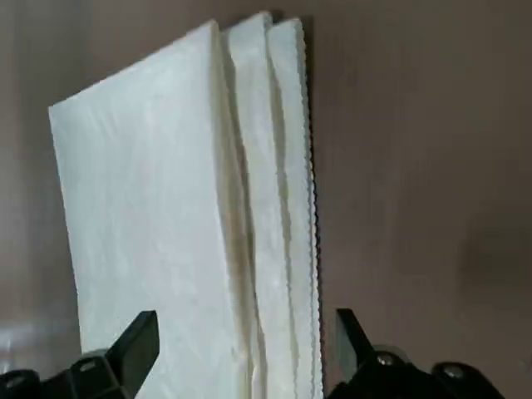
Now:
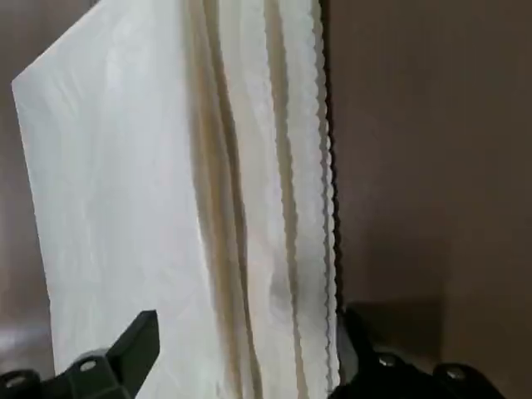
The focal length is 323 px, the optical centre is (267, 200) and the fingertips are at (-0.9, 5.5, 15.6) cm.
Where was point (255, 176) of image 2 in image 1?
[263, 198]
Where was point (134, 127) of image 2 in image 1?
[167, 155]
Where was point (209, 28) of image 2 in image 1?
[228, 94]
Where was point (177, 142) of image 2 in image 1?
[204, 170]
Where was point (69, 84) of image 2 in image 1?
[107, 116]
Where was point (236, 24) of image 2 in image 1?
[250, 94]
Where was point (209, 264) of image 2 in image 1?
[226, 256]
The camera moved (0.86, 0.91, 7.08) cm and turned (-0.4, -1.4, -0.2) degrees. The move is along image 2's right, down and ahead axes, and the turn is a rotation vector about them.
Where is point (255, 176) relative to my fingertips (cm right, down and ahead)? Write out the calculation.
Match in image 1: (263, 198)
Lens distortion: small
Without the rotation = (263, 198) rotated by (0.4, 1.4, 0.2) degrees = (271, 196)
Shift in y = 196 - 176 = 20 px
Pixels from centre = 196 - 200 = -4 px
Depth = (focal length * move down - pixels from centre * move ahead) / shift = (323 * 0.91 - (-4) * 7.08) / 20 = (293.93 - (-28.32)) / 20 = 322.25 / 20 = 16.1 cm
Right of the camera = (x - centre x) * depth / focal length = (255 - 267) * 16.1 / 323 = -0.6 cm
Down from the camera = (y - centre y) * depth / focal length = (176 - 200) * 16.1 / 323 = -1.2 cm
From the fingertips = (right, down, depth) - fingertips = (-0.6, -1.2, 16.1) - (-0.9, 5.5, 15.6) = (0.3, -6.7, 0.5) cm
Is that point where the fingertips would close? no
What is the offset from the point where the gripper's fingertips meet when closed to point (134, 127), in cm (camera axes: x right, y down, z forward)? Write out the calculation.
Match in image 1: (167, 155)
Lens distortion: small
Without the rotation = (167, 155) rotated by (0.4, 1.4, 0.2) degrees = (176, 153)
Shift in x = 176 - 134 = 42 px
Pixels from centre = 176 - 267 = -91 px
Depth = (focal length * move right - pixels from centre * move ahead) / shift = (323 * 0.86 - (-91) * 7.08) / 42 = (277.78 - (-644.28)) / 42 = 922.06 / 42 = 22.0 cm
Right of the camera = (x - centre x) * depth / focal length = (134 - 267) * 22.0 / 323 = -9.1 cm
Down from the camera = (y - centre y) * depth / focal length = (127 - 200) * 22.0 / 323 = -5.0 cm
From the fingertips = (right, down, depth) - fingertips = (-9.1, -5.0, 22.0) - (-0.9, 5.5, 15.6) = (-8.2, -10.5, 6.4) cm
Is that point where the fingertips would close? no
